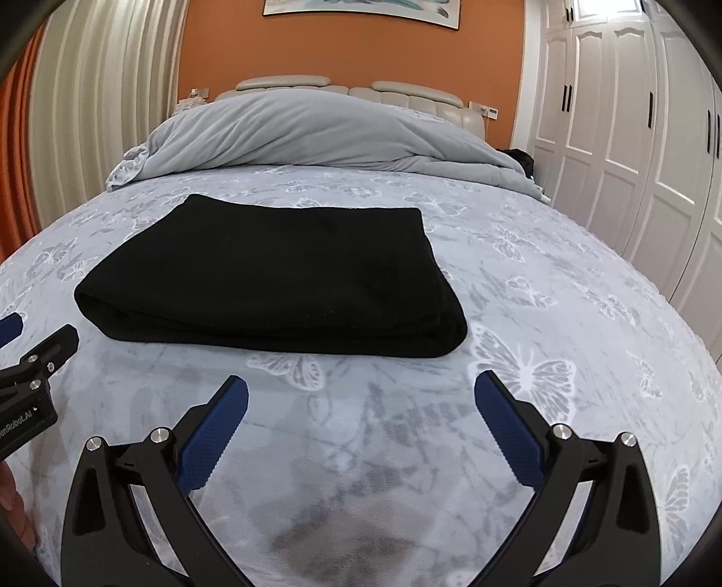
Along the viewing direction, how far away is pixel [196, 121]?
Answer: 66.4 cm
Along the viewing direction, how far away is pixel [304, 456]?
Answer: 12.7 cm
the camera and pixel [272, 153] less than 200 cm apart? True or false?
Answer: True
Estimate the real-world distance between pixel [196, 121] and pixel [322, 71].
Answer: 126.7 cm
